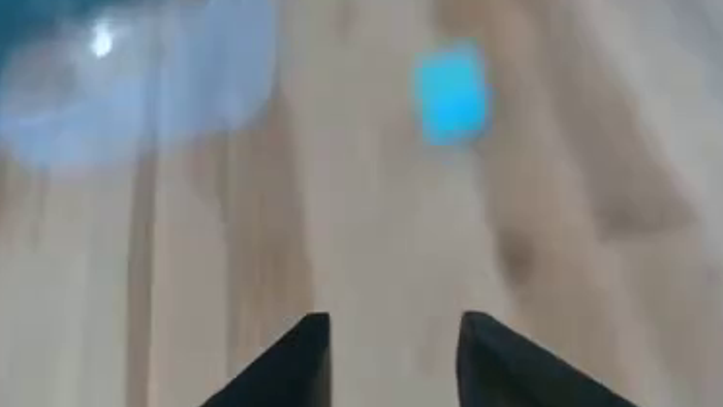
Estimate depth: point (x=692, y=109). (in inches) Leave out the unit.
11.5

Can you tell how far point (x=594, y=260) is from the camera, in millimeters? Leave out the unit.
270

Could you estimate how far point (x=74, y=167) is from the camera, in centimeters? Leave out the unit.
40.1

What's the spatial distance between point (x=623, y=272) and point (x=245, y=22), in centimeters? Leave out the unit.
27.5

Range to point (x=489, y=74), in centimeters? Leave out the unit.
33.5

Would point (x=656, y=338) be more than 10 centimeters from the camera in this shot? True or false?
true

